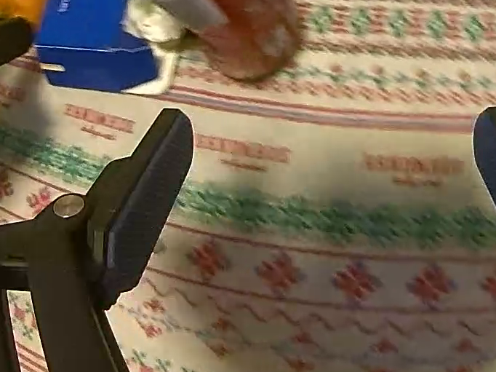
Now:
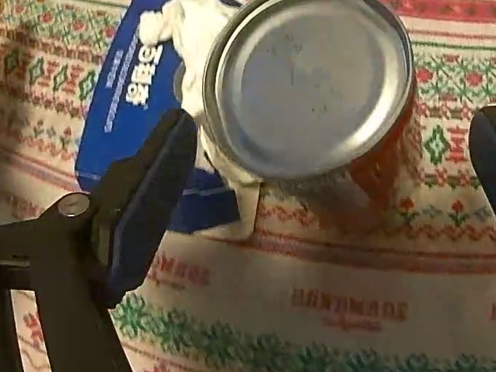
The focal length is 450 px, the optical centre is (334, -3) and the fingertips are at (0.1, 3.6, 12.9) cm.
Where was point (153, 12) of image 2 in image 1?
out of view
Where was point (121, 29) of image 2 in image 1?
out of view
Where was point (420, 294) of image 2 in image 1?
[302, 142]
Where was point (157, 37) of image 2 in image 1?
out of view
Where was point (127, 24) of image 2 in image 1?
out of view
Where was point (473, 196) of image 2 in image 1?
[351, 62]
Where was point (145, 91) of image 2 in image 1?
out of view
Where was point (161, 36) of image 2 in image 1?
out of view
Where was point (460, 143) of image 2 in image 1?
[341, 17]
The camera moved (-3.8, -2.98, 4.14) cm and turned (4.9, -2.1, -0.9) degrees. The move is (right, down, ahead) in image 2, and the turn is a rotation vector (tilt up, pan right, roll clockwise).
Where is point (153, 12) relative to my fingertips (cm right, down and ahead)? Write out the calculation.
In image 1: out of view, so can't triangulate
Depth by eye: about 18.1 cm
Right of the camera: about -7.8 cm
Down from the camera: about 0.6 cm
From the fingertips = (right, down, depth) - fingertips = (-7.8, 0.6, 18.1) - (0.1, 3.6, 12.9) = (-7.9, -3.0, 5.2) cm
Would closing now pinch that exact spot? no
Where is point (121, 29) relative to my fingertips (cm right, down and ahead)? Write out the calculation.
In image 1: out of view, so can't triangulate
Depth by eye: about 17.6 cm
Right of the camera: about -9.1 cm
Down from the camera: about 1.4 cm
From the fingertips = (right, down, depth) - fingertips = (-9.1, 1.4, 17.6) - (0.1, 3.6, 12.9) = (-9.2, -2.2, 4.7) cm
Would closing now pinch that exact spot? no
